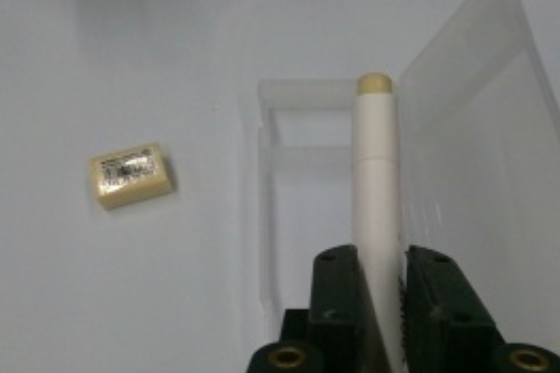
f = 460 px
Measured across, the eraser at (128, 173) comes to 32 millimeters.
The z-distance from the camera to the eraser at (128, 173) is 213 millimeters.
